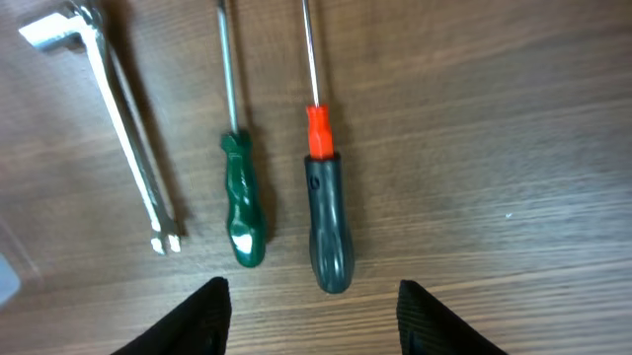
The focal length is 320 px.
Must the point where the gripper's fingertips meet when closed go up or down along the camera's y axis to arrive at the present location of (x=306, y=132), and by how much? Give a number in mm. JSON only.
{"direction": "up", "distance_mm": 56}

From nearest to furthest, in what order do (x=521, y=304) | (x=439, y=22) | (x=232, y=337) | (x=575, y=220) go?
(x=439, y=22) < (x=575, y=220) < (x=521, y=304) < (x=232, y=337)

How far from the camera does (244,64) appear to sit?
14.9 centimetres

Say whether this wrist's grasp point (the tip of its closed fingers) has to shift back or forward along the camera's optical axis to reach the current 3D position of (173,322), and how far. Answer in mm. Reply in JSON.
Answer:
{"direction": "back", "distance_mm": 30}

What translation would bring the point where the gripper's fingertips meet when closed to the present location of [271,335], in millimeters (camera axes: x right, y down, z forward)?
(-27, 70, 114)

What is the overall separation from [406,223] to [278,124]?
85 mm

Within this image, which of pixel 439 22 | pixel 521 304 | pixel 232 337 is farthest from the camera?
pixel 232 337

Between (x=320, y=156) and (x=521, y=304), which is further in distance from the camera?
(x=521, y=304)

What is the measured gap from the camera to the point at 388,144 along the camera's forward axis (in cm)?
15.6

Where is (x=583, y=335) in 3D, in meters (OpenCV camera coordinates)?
(0.159, 0.094, 0.188)

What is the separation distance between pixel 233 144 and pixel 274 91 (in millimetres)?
32

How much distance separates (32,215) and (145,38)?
133 millimetres

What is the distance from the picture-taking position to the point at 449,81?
5.66 inches

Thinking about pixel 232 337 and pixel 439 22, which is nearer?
pixel 439 22

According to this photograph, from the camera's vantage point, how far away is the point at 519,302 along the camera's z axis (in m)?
0.183

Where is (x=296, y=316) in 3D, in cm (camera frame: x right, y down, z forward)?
(-1.0, 8.8, 20.1)

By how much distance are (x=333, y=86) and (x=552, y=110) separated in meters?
0.100

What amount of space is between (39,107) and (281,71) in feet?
0.427

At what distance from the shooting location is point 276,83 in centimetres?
15.1

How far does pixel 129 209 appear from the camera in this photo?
0.600 ft

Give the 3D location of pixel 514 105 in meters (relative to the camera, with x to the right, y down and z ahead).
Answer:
(0.092, -0.033, 0.145)

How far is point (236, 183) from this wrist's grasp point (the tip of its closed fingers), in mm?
77

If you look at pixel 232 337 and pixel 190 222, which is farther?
pixel 232 337

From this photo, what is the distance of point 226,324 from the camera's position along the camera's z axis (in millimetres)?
94

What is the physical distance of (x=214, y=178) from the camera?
17.1cm

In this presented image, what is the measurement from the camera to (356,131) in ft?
0.510

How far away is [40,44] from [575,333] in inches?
12.54
